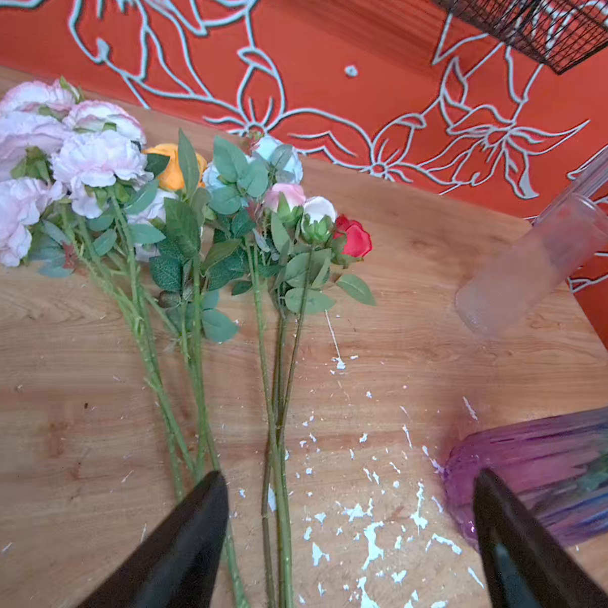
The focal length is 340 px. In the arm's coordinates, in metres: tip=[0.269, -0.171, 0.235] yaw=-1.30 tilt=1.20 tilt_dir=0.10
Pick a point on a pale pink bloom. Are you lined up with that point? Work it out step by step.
Pale pink bloom: at (13, 131)
Spot straight below the gripper: (222, 559)
Offset right in the picture ~ -0.243 m
Offset up in the picture ~ 0.267 m
Picture right, in the arm's axes = (cos(yaw), sin(yaw)) = (cos(-1.30), sin(-1.30)) = (0.267, -0.964)
Picture up, in the arm's axes = (-sin(yaw), cos(yaw)) = (0.964, 0.267)
Move = offset right * picture right + offset up * picture up = -0.243 * (0.267, -0.964) + 0.267 * (0.964, 0.267) = (0.193, 0.306) m
Target = tip + move = (0.269, -0.171) + (0.193, 0.306) = (0.462, 0.135) m
Length of the move = sqrt(0.193**2 + 0.306**2) = 0.362 m
Lined up (within 0.02 m)? 0.362 >= 0.02, so no
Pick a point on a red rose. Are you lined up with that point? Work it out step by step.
Red rose: at (358, 245)
Spot straight below the gripper: (222, 559)
Offset right in the picture ~ 0.100 m
Offset up in the picture ~ 0.311 m
Picture right, in the arm's axes = (cos(yaw), sin(yaw)) = (cos(-1.30), sin(-1.30)) = (0.267, -0.964)
Picture up, in the arm's axes = (-sin(yaw), cos(yaw)) = (0.964, 0.267)
Move = offset right * picture right + offset up * picture up = 0.100 * (0.267, -0.964) + 0.311 * (0.964, 0.267) = (0.327, -0.013) m
Target = tip + move = (0.269, -0.171) + (0.327, -0.013) = (0.596, -0.184) m
Length of the move = sqrt(0.327**2 + (-0.013)**2) = 0.327 m
Lined up (within 0.02 m)? 0.327 >= 0.02, so no
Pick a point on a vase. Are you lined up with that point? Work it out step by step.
Vase: at (598, 467)
Spot straight below the gripper: (222, 559)
Offset right in the picture ~ 0.213 m
Offset up in the picture ~ 0.039 m
Picture right, in the arm's axes = (cos(yaw), sin(yaw)) = (cos(-1.30), sin(-1.30)) = (0.267, -0.964)
Picture up, in the arm's axes = (-sin(yaw), cos(yaw)) = (0.964, 0.267)
Move = offset right * picture right + offset up * picture up = 0.213 * (0.267, -0.964) + 0.039 * (0.964, 0.267) = (0.094, -0.195) m
Target = tip + move = (0.269, -0.171) + (0.094, -0.195) = (0.363, -0.366) m
Length of the move = sqrt(0.094**2 + (-0.195)**2) = 0.216 m
Lined up (within 0.02 m)? 0.216 >= 0.02, so no
